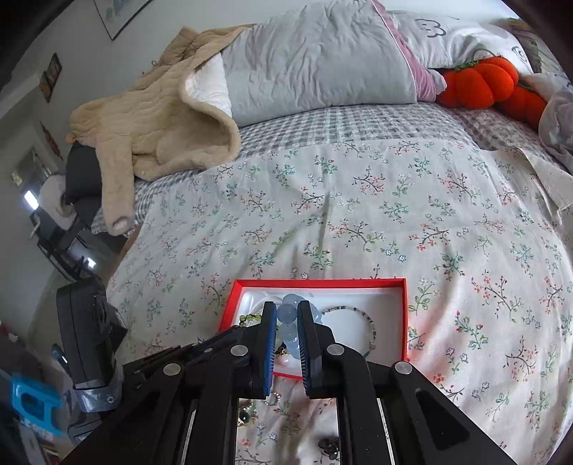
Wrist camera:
From the viewpoint of this shot, is the spot at pixel (300, 401) under 37 cm away? True or false?
True.
From the viewpoint of this shot, is the spot at pixel (245, 225) under 50 cm away? True or false?
True.
From the viewpoint of this shot, is the spot at pixel (342, 136) under 19 cm away? True or false?
False.
From the viewpoint of this shot, is the spot at pixel (105, 178) under 50 cm away? True or false?
False.
From the viewpoint of this shot, is the spot at pixel (443, 297) under 10 cm away? True or false?
False.
From the viewpoint of this shot, is the spot at pixel (250, 77) under 20 cm away? True or false?
False.
Range to the spot at pixel (197, 421) (cm)?
4.4
